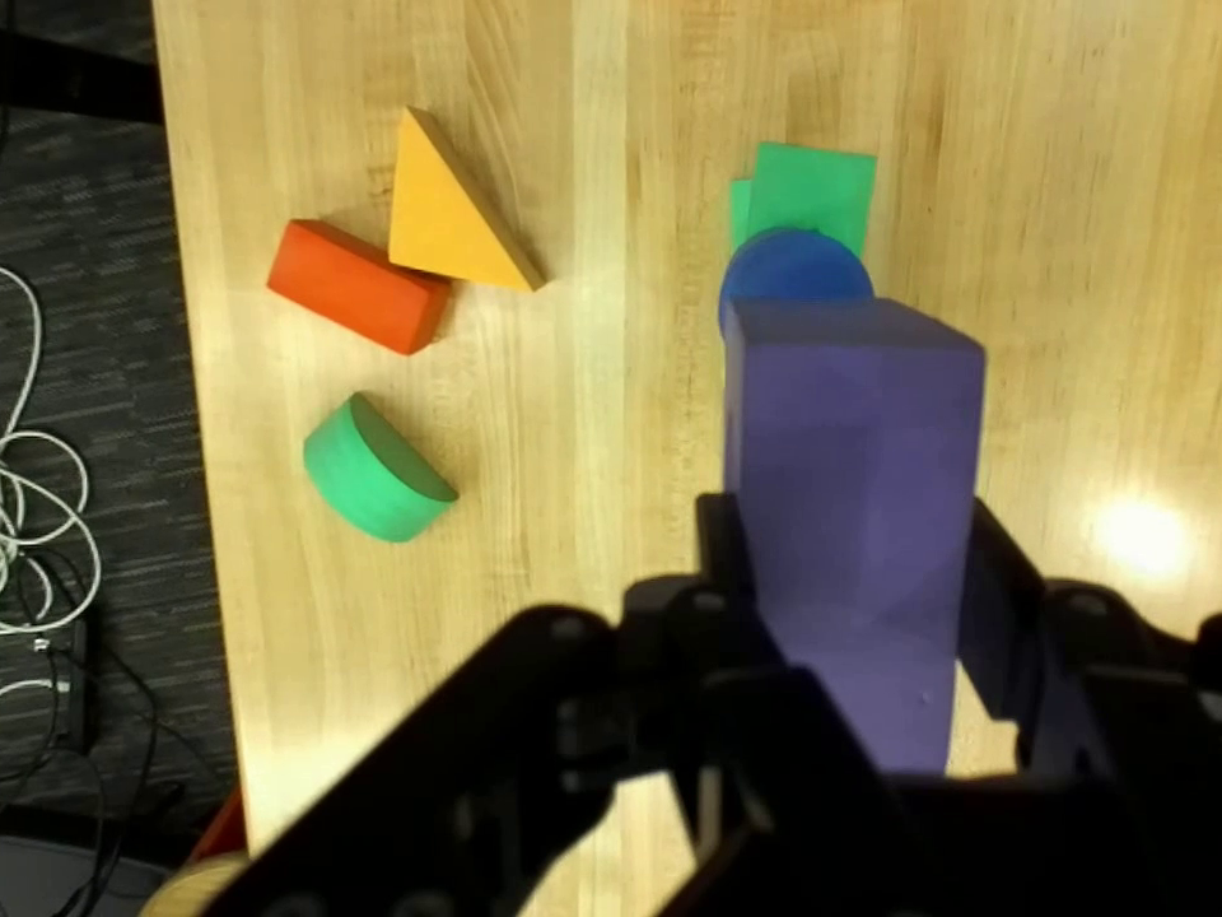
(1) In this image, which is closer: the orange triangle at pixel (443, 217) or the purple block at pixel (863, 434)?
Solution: The purple block
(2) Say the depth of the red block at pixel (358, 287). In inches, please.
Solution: 17.8 in
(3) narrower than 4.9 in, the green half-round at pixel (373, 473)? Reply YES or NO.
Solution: YES
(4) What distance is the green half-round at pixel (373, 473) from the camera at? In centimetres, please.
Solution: 47.7 cm
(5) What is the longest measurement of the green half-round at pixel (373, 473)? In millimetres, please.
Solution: 77 mm
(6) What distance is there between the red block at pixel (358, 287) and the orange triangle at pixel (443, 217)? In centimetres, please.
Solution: 5.4 cm
